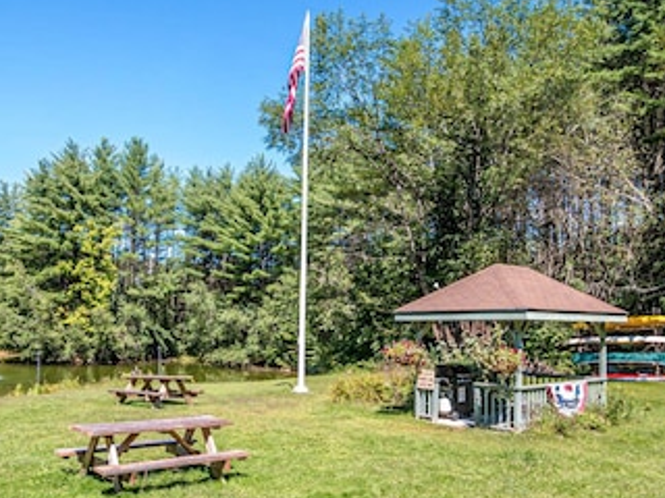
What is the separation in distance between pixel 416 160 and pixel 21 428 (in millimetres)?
16360

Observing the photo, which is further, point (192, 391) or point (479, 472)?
point (192, 391)

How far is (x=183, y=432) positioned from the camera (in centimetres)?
769

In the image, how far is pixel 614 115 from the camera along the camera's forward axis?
23.8 m

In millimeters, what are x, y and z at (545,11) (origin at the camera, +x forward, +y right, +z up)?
(21951, 6760, 7577)

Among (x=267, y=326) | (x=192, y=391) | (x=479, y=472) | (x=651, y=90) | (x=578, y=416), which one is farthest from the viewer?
(x=267, y=326)

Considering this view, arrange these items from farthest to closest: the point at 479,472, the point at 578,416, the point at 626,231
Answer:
the point at 626,231 > the point at 578,416 > the point at 479,472

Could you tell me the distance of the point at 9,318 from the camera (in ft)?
114

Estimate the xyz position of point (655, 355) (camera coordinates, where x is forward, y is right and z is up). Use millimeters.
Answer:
(19657, 9334, -3127)

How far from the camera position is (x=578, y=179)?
75.5ft

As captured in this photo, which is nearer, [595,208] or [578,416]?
[578,416]

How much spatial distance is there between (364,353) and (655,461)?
16.9 m

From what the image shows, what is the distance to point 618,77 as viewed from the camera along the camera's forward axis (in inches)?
1023

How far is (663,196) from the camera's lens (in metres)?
23.3

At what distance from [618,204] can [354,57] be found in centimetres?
1061

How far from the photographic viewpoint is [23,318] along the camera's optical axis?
3522cm

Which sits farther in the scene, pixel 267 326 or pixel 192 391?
pixel 267 326

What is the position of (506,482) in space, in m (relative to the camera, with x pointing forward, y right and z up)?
(7.40, 1.92, -2.61)

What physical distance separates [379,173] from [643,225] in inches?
365

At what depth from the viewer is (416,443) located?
9.65 metres

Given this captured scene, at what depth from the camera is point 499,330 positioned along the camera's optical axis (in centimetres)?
1649

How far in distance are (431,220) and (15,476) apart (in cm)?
1885

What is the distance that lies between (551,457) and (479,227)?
15.1m
